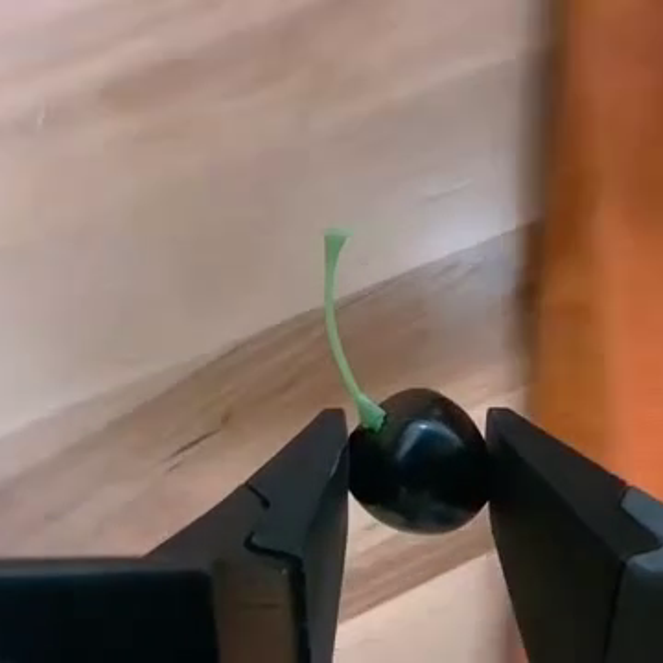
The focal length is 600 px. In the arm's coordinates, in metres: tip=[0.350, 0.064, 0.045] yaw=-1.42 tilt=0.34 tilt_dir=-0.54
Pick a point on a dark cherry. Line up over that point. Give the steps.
Dark cherry: pixel (415, 461)
Spot straight below the gripper: (427, 440)
Error right in the image ~ -0.005 m
Error up in the image ~ 0.000 m
Image right, in the arm's axes = (cos(yaw), sin(yaw)) = (cos(-1.42), sin(-1.42)) = (0.150, -0.989)
Image up, in the arm's axes = (-sin(yaw), cos(yaw)) = (0.989, 0.150)
Move = error right * image right + error up * image up = -0.005 * (0.150, -0.989) + 0.000 * (0.989, 0.150) = (-0.001, 0.005) m
Target = tip + move = (0.350, 0.064) + (-0.001, 0.005) = (0.349, 0.069) m
Length of the move = sqrt((-0.001)**2 + 0.005**2) = 0.005 m
Lined up before the move (within 0.02 m)? 0.005 < 0.02, so yes
